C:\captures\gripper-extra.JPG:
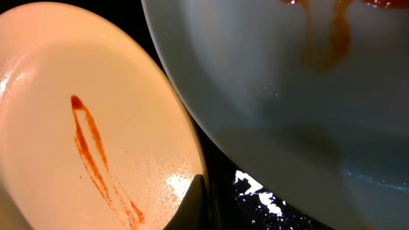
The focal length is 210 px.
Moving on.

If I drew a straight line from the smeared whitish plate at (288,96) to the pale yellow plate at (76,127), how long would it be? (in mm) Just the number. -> 127
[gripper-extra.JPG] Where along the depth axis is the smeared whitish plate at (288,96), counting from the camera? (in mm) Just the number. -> 77
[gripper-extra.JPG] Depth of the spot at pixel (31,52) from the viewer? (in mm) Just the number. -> 137
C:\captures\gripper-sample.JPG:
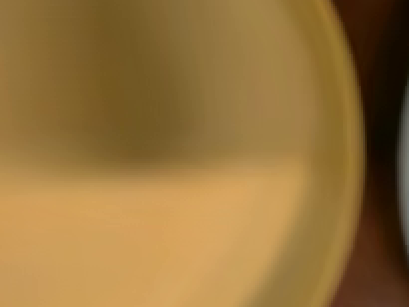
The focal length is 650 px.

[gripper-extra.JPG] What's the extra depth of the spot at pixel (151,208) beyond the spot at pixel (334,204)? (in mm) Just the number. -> 52
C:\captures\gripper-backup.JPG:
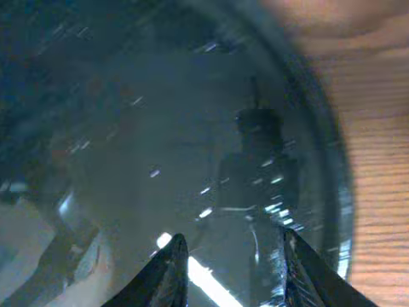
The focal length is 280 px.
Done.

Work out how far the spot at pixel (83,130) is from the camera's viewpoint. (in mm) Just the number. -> 202
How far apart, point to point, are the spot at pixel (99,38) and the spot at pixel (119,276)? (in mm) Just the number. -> 169
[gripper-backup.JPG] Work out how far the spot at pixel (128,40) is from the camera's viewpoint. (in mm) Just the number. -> 188
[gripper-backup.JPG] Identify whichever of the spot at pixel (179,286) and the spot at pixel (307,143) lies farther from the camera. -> spot at pixel (307,143)
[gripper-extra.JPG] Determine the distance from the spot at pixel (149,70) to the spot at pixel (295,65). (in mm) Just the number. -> 67
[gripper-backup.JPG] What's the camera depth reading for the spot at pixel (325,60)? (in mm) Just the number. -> 170
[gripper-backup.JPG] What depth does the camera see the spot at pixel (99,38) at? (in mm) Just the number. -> 191
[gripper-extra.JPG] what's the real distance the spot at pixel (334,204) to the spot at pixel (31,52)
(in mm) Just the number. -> 186
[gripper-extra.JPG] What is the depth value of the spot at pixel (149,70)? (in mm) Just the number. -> 104
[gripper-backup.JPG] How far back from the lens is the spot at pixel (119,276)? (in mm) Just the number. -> 208
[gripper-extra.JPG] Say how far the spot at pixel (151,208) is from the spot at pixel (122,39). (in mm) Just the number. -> 94
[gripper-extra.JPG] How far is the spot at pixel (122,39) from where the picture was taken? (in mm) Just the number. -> 106
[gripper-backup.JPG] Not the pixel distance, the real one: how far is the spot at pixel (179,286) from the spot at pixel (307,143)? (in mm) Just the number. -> 125
